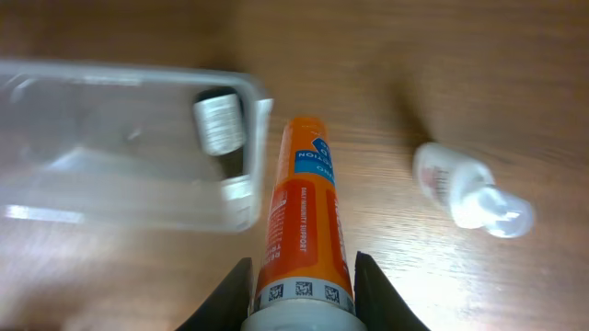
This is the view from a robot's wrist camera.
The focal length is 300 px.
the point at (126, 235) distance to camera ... 0.381 m
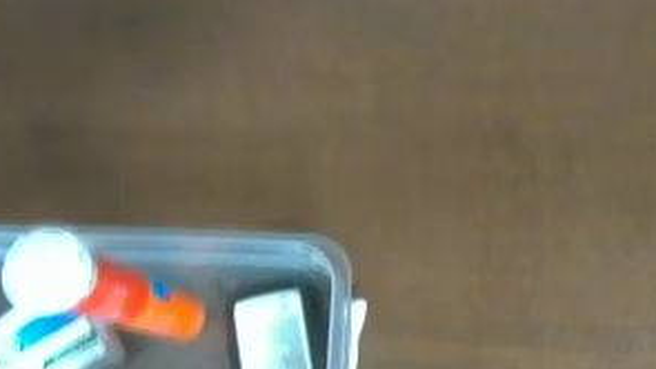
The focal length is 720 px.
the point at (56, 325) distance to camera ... 0.412 m
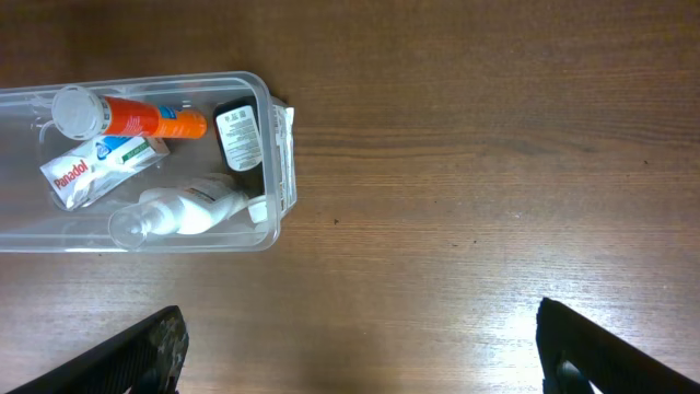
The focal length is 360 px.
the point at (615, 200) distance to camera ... 0.323 m
